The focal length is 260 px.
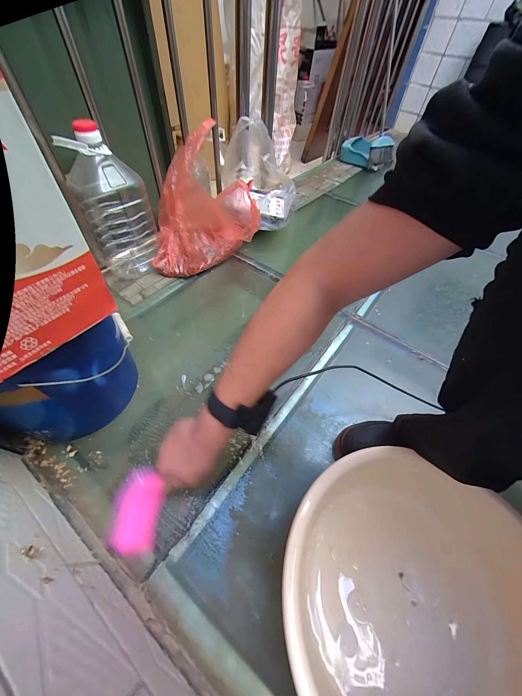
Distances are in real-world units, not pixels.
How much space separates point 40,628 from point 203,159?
48.69 inches

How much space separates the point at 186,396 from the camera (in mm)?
545

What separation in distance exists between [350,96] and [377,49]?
0.820 feet

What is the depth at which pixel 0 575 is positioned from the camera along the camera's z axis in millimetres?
222

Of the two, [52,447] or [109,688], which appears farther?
[52,447]

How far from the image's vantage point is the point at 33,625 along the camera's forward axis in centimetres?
21.0

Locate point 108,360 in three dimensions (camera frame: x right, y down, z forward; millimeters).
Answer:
(-250, 21, 425)

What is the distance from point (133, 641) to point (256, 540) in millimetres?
182

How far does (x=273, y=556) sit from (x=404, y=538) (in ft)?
0.683

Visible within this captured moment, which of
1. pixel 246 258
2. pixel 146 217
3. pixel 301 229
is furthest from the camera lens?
pixel 301 229

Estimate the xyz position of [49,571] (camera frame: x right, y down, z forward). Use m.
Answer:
(-0.226, 0.238, 0.276)

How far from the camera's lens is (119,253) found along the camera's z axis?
78.6cm

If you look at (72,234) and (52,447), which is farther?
(72,234)

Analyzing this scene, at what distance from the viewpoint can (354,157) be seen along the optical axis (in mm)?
1468

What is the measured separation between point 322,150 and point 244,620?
2.315 meters

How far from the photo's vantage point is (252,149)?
36.41 inches

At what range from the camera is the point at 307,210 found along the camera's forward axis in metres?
1.121

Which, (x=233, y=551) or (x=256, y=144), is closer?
(x=233, y=551)

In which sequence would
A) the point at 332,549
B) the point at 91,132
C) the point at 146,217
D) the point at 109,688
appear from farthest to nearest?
1. the point at 146,217
2. the point at 91,132
3. the point at 332,549
4. the point at 109,688

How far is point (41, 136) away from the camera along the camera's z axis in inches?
21.55

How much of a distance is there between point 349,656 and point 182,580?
0.765 feet

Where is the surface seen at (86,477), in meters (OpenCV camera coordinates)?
(-0.300, 0.224, 0.445)

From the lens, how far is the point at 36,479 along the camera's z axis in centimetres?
43.2
